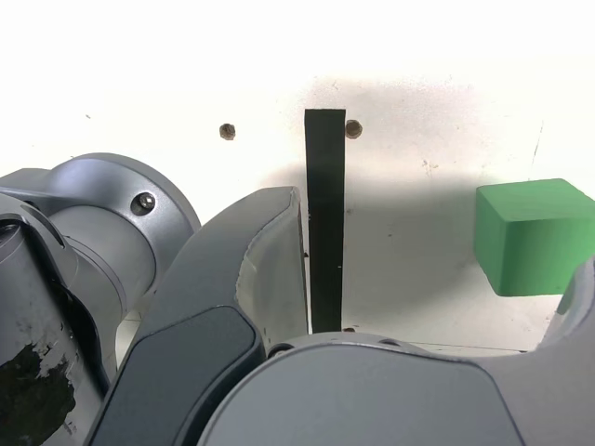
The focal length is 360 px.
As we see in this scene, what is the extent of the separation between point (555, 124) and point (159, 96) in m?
0.191

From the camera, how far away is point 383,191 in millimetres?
192

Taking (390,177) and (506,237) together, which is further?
(390,177)

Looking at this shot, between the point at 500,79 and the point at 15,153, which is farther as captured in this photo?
the point at 15,153

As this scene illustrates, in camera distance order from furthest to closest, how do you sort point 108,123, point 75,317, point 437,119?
1. point 108,123
2. point 437,119
3. point 75,317

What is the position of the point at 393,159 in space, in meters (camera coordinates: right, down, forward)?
(0.050, -0.033, 0.184)

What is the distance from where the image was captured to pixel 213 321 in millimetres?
72

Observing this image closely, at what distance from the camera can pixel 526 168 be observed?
0.177m

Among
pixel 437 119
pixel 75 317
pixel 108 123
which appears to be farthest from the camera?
pixel 108 123

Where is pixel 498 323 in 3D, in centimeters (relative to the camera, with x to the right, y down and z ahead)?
(12.6, 6.2, 22.2)

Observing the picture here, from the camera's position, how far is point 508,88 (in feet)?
0.531

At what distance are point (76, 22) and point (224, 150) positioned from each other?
0.300 feet

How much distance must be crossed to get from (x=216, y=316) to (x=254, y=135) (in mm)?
132

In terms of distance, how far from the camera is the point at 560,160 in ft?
0.567

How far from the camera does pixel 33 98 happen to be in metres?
0.194

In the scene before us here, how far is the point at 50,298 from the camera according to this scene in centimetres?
14.0

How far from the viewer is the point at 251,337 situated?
0.068 m

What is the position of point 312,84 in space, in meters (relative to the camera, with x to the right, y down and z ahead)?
(0.009, -0.066, 0.172)

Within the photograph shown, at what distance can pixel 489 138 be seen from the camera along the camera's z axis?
0.567 feet

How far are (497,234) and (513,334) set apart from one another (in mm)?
103

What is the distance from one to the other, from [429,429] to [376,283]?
176 mm

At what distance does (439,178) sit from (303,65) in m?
0.088

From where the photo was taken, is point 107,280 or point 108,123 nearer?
point 107,280
